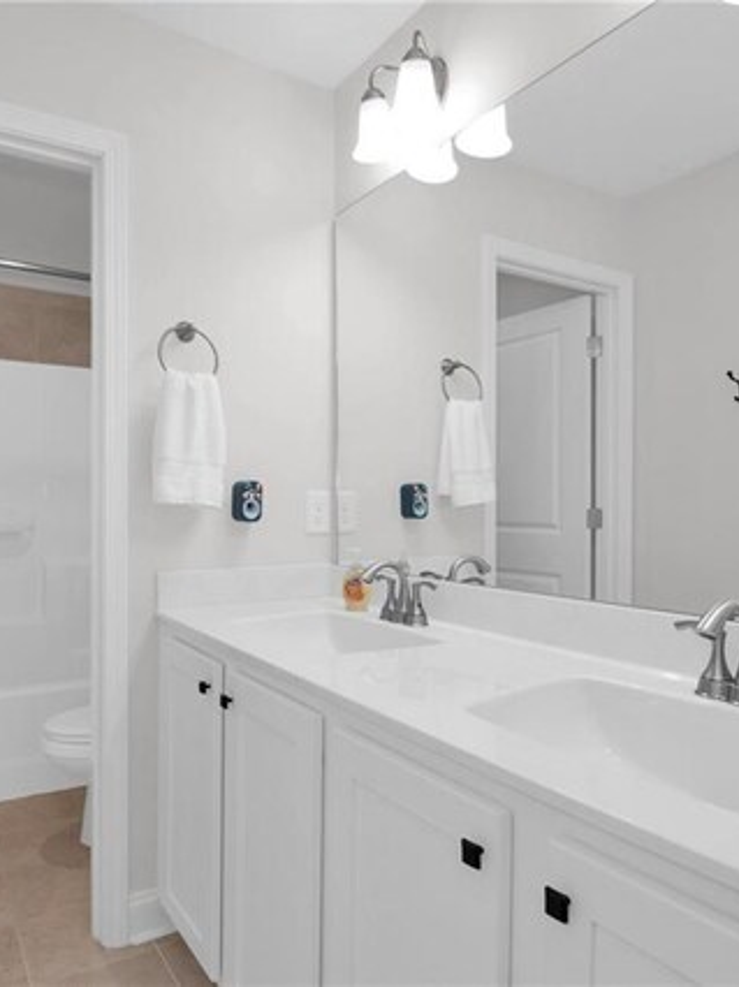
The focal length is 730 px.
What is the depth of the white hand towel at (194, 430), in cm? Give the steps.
Edges: (189, 371), (189, 506)
Actual size: about 34.4 cm
Size in pixels = 506 - 371 = 135 px
Depth = focal length * actual size / size in pixels = 730 * 34.4 / 135 = 186.0 cm
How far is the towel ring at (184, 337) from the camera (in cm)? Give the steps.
Edges: (156, 352), (220, 353)
Actual size: about 16.8 cm
Size in pixels = sqrt((220 - 156)^2 + (353 - 352)^2) = 64 px
Depth = focal length * actual size / size in pixels = 730 * 16.8 / 64 = 191.6 cm
